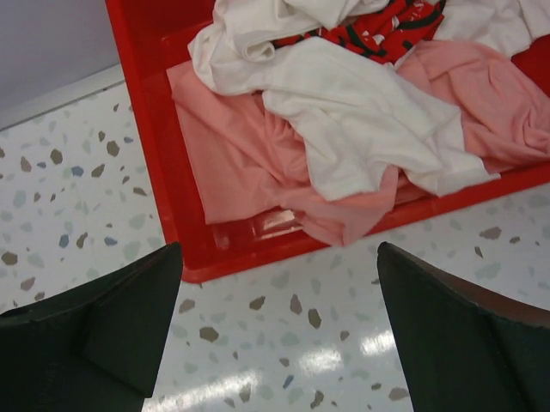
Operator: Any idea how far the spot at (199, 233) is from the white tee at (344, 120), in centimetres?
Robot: 16.9 centimetres.
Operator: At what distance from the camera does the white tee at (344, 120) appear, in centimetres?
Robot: 29.7 centimetres.
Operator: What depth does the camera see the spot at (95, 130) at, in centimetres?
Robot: 38.5 centimetres.
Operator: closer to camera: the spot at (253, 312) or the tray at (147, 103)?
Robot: The tray at (147, 103).
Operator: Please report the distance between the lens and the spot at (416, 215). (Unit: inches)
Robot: 10.5 inches.
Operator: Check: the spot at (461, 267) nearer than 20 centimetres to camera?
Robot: Nope.
